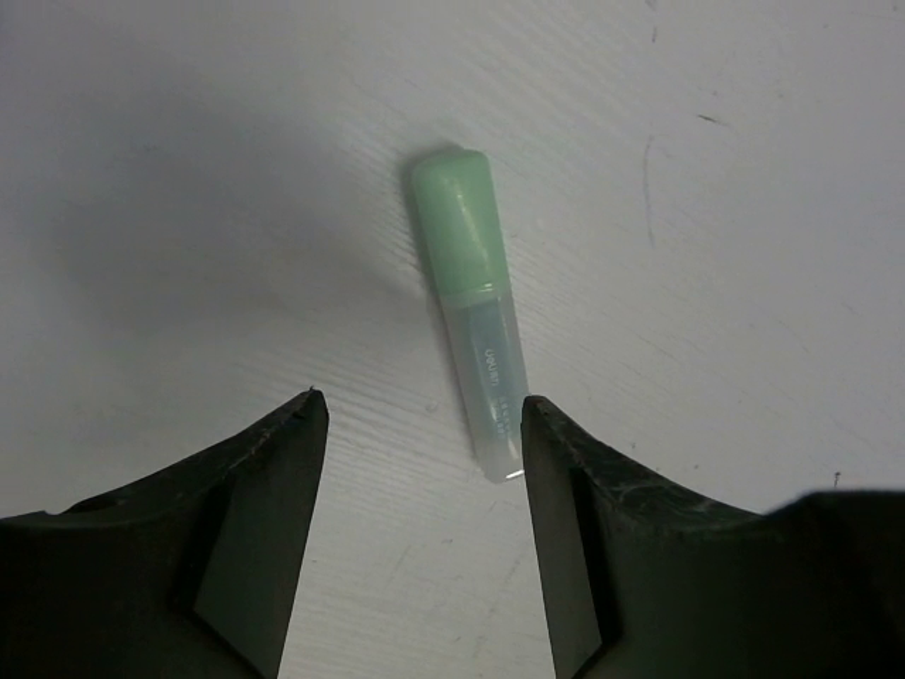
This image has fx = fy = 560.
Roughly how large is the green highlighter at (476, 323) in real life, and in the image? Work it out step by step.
True size ≈ 11.7 cm
Endpoints: (447, 151), (504, 480)
Size in pixels = sqrt((504 - 447)^2 + (480 - 151)^2) = 334 px
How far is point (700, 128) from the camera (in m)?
0.194
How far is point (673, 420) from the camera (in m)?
0.234
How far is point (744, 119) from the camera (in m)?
0.197
